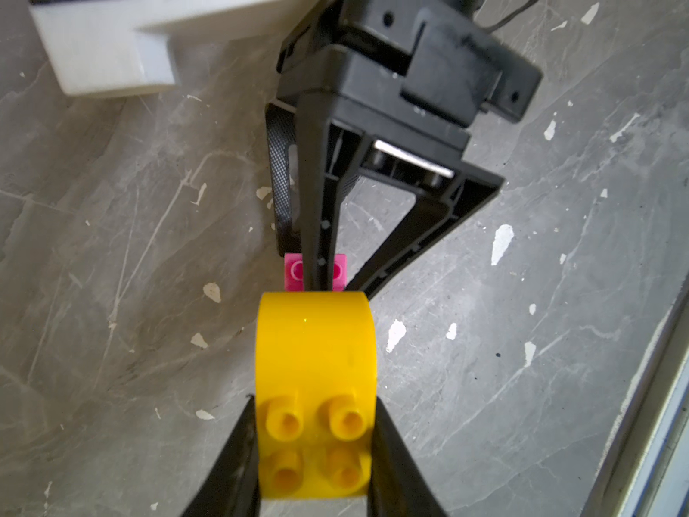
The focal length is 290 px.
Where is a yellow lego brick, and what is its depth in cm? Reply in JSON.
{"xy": [315, 375], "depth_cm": 7.3}
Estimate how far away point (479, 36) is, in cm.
9.1
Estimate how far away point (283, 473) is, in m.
0.072
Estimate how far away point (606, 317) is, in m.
0.195
